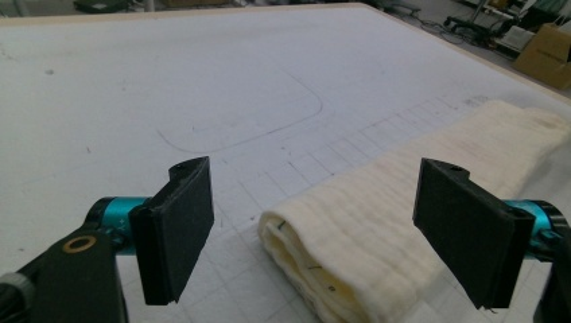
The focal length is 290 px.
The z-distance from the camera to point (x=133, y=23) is 32 cm.
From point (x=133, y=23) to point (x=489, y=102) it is 38 cm.
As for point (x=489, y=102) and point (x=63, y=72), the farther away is point (x=489, y=102).
